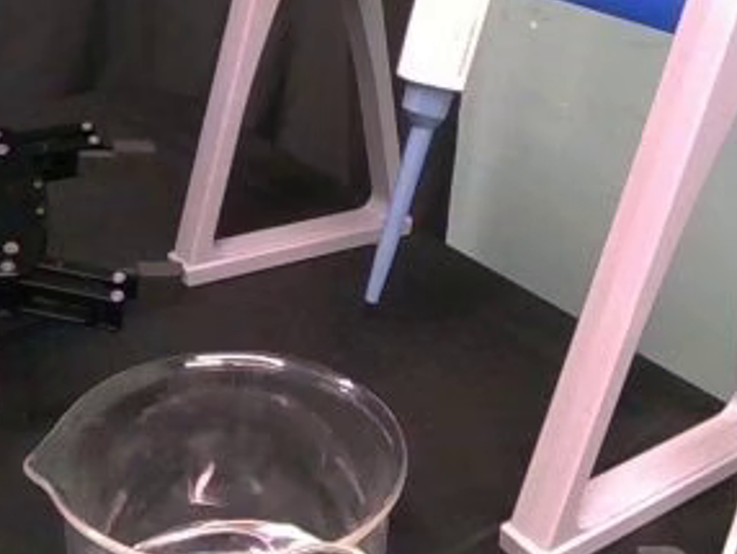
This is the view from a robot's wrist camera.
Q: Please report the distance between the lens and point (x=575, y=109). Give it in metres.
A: Looks like 0.911 m.
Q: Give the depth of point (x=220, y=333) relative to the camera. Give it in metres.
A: Close to 0.549 m.
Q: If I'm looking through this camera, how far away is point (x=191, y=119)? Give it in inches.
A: 33.5 in from the camera.
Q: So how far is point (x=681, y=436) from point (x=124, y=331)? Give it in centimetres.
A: Just about 28.6 cm.
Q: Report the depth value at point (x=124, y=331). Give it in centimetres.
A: It's roughly 53.9 cm from the lens.
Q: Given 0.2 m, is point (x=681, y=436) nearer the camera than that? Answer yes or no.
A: no
